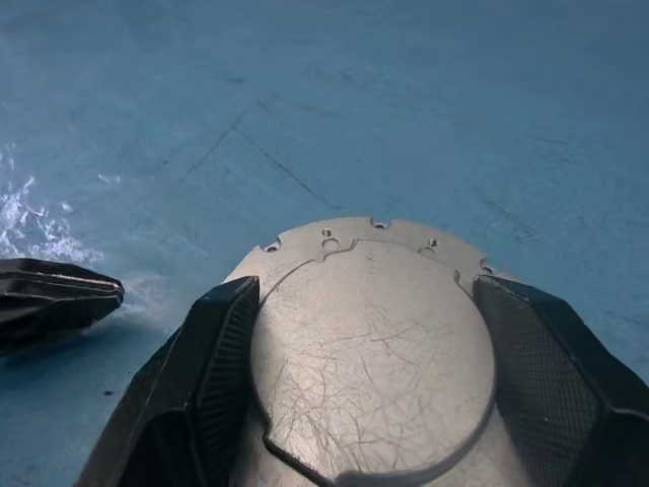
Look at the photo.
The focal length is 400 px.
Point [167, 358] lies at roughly 7 centimetres from the camera.
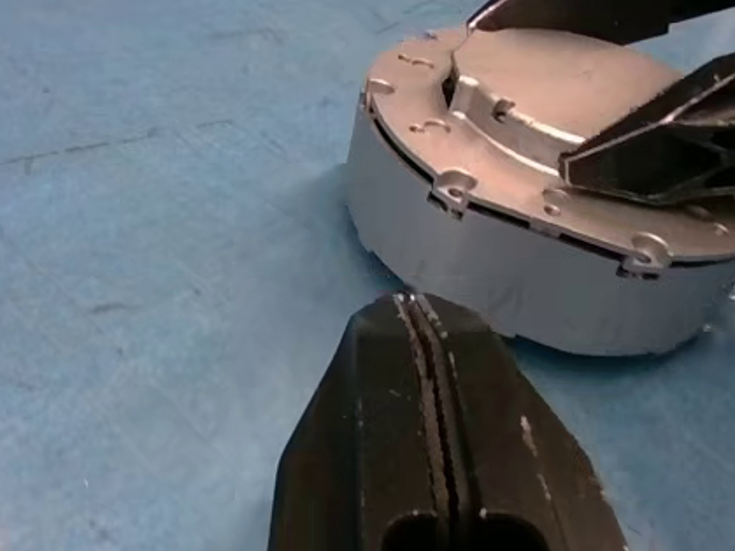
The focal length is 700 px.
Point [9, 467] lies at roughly 11 centimetres from the camera.
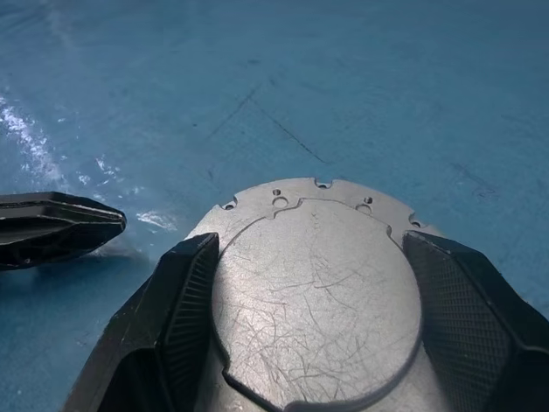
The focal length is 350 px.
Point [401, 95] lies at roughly 22 centimetres from the camera.
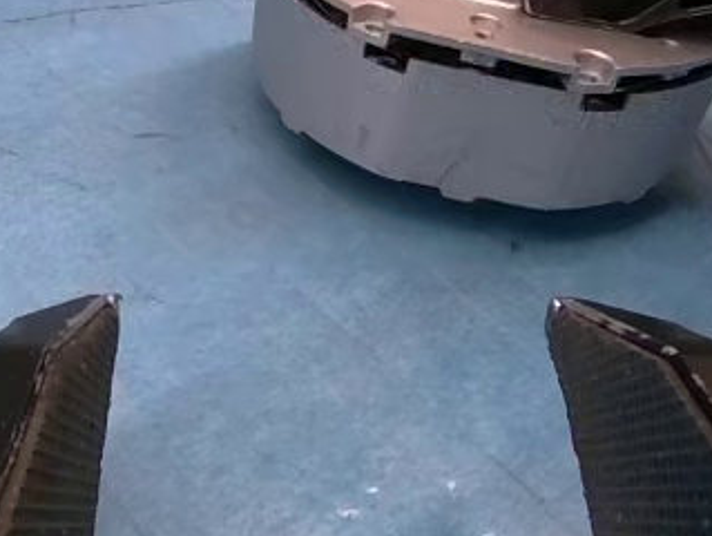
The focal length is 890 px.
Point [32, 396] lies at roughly 8 centimetres from the camera.
